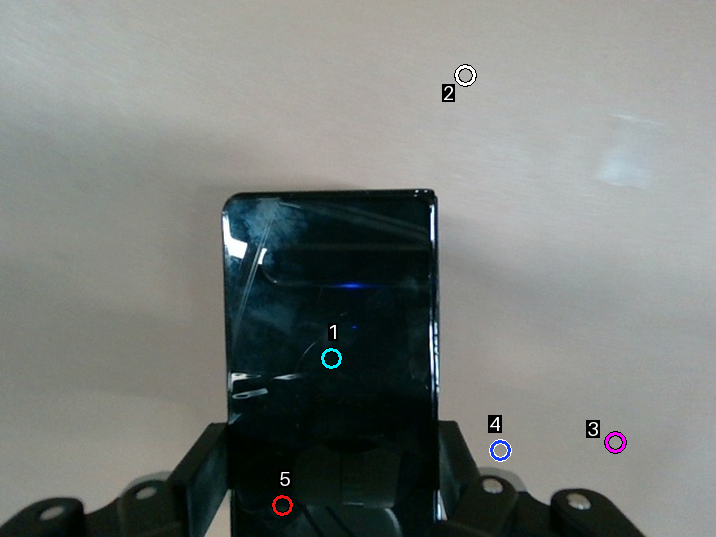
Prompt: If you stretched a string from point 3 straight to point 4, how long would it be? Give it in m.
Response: Around 0.064 meters, point to point.

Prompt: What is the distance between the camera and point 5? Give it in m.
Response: I'd estimate 0.142 meters.

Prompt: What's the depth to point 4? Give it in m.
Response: Point 4 sits about 0.225 meters away.

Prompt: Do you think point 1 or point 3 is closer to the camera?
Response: Point 1 is in front.

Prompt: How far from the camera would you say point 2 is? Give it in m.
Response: Point 2 sits about 0.180 meters away.

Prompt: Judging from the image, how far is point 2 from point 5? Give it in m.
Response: Roughly 0.178 meters.

